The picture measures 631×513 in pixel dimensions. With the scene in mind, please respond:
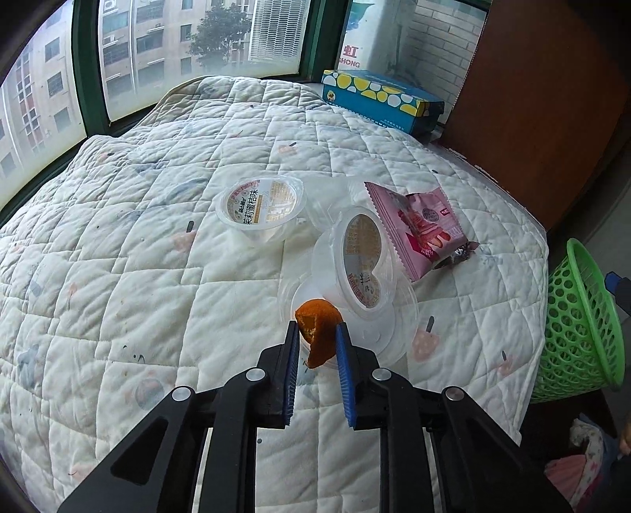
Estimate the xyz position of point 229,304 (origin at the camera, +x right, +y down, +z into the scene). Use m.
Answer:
(-0.059, 0.025, 0.159)

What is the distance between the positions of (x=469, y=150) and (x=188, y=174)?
1.595 ft

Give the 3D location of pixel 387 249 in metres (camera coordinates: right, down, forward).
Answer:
(0.050, -0.013, 0.162)

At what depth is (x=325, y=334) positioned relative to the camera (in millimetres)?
118

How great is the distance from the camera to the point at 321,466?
107 millimetres

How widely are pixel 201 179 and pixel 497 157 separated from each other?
19.56 inches

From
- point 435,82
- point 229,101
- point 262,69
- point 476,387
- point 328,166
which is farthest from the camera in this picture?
point 435,82

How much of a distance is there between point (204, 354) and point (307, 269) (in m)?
0.097

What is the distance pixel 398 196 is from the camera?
0.617 feet

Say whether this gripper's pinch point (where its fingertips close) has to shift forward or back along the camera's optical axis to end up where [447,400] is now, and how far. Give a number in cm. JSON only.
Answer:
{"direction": "back", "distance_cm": 6.8}

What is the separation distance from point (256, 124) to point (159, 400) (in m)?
0.373

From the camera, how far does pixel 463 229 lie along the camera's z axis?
0.243 metres

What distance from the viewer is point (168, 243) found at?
180 millimetres

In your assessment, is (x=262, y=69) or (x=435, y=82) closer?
(x=262, y=69)

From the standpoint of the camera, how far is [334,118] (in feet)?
1.204

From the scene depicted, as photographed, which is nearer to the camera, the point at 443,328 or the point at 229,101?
the point at 443,328

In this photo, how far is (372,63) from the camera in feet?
2.152

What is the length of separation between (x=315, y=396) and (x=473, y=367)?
0.414ft

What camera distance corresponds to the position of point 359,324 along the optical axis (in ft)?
0.531

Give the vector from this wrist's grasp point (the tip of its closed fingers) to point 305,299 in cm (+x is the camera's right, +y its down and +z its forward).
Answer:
(-0.7, -1.3, 3.9)

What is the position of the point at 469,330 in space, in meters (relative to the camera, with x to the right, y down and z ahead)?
(0.129, 0.052, 0.170)

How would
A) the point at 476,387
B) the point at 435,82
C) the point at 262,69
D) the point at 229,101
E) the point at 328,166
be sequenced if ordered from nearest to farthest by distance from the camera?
the point at 476,387 → the point at 328,166 → the point at 229,101 → the point at 262,69 → the point at 435,82

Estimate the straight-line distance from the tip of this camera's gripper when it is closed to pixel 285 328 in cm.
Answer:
3.2

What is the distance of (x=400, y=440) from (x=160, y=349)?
150 millimetres

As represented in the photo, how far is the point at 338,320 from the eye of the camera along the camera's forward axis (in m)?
0.122

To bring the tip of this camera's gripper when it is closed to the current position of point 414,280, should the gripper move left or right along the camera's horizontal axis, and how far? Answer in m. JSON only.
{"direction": "right", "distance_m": 0.068}

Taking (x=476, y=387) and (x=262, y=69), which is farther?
(x=262, y=69)
